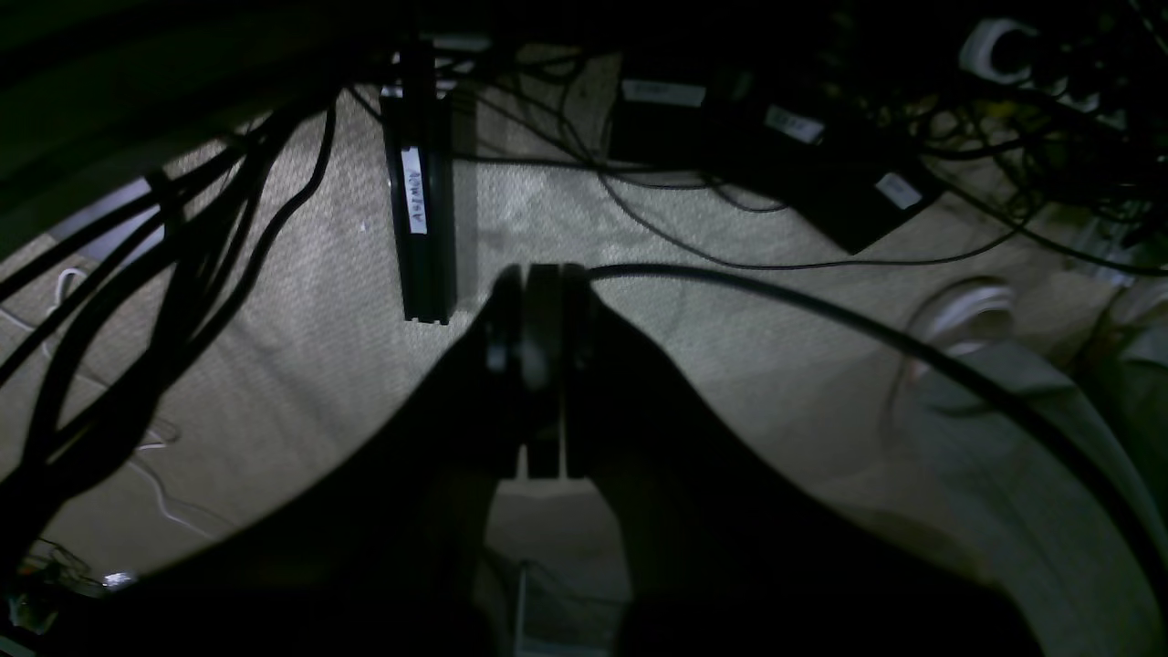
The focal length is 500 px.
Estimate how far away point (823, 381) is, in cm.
79.3
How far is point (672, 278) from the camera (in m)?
0.684
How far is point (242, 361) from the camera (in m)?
0.776
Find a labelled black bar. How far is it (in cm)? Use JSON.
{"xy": [417, 227], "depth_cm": 59.7}
